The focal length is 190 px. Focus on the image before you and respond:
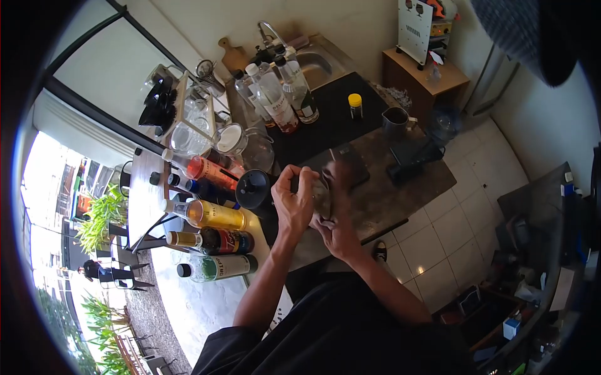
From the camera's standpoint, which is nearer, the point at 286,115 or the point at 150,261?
the point at 286,115

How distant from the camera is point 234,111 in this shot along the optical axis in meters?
0.791

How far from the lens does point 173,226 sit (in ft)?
4.442

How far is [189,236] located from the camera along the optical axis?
14.01 inches

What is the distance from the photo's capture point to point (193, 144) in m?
0.536

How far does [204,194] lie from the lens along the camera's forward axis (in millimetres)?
477

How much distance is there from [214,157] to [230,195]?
0.165m

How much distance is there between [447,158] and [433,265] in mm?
801

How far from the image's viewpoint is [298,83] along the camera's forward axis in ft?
1.670

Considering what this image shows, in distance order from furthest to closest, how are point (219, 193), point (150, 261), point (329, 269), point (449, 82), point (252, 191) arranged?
point (150, 261) > point (449, 82) > point (329, 269) > point (219, 193) > point (252, 191)

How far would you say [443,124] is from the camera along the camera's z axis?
3.276 feet

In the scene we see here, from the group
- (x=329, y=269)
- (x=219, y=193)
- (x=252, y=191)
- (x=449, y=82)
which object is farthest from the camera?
(x=449, y=82)

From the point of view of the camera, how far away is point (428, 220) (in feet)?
3.727

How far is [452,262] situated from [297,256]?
1.105 m

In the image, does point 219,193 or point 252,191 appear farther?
point 219,193

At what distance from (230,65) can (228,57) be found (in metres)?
0.050

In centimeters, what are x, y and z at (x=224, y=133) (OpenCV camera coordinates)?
(-25.9, -16.7, 50.9)

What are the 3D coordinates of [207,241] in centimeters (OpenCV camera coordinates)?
(-25.2, 12.4, 39.9)

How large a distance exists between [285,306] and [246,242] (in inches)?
8.93

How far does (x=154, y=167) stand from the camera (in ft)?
3.544

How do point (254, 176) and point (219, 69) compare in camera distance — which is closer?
point (254, 176)

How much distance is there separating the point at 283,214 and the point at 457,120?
1.331 m

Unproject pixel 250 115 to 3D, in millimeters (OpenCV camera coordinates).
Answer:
(-269, -324, 765)
